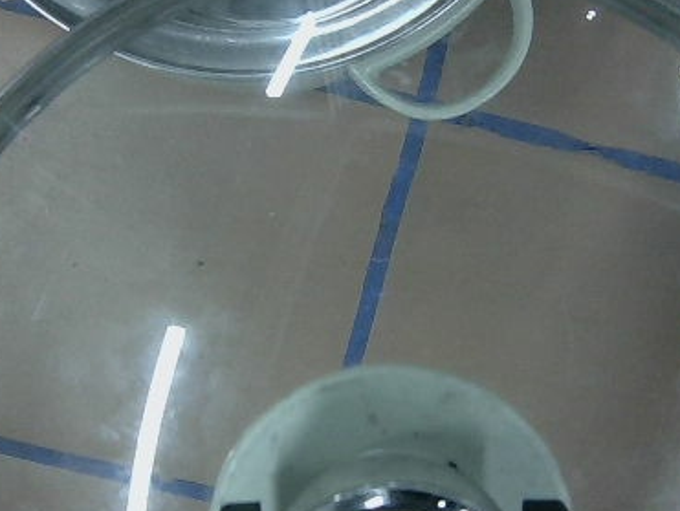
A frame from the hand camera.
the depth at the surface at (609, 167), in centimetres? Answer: 44.3 centimetres
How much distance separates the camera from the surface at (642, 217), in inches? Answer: 17.7 inches
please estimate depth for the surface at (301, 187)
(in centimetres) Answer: 42.6 centimetres
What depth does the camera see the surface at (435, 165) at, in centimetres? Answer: 44.2 centimetres
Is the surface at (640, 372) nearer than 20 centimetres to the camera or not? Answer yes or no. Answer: No
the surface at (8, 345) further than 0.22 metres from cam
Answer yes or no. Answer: Yes
